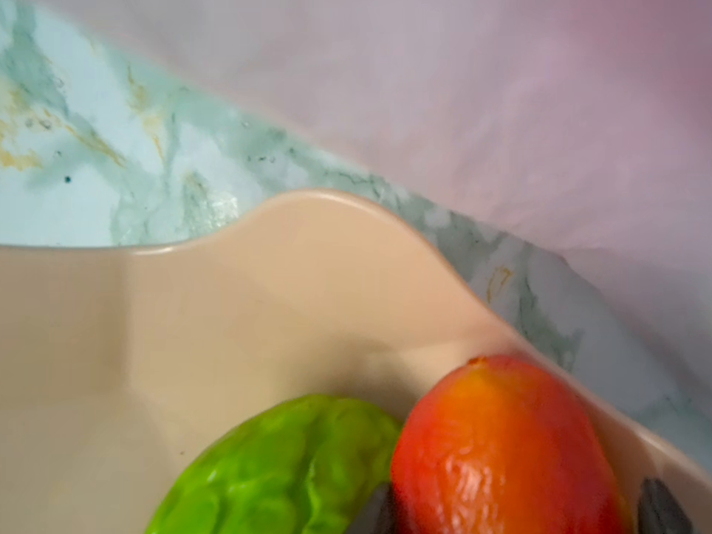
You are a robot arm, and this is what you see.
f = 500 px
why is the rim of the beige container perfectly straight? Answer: it isn't, the rim is wavy
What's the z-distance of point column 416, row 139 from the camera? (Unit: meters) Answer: Roughly 0.163 meters.
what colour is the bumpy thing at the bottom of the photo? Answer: bright green
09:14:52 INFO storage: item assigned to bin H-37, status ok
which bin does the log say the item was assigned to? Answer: bin H-37
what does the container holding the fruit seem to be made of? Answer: plastic, by the look of it
